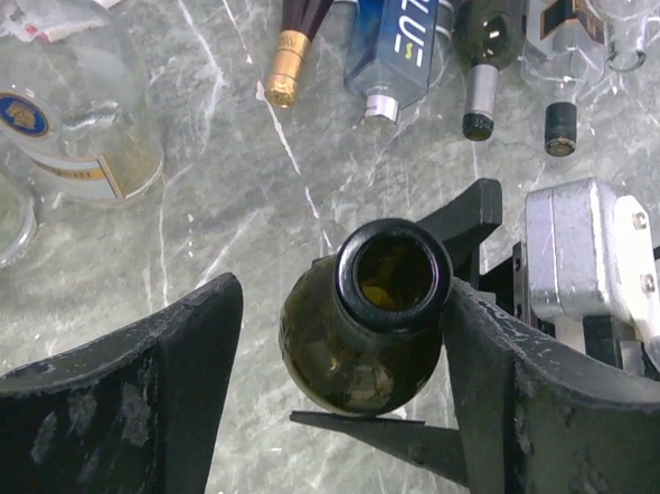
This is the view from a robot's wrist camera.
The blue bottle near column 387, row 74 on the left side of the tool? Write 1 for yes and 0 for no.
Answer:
0
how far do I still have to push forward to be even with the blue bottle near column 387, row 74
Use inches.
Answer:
About 10.7 inches, forward only.
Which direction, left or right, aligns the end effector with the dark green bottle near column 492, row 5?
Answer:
That's right.
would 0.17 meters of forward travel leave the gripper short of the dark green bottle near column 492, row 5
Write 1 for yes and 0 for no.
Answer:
1
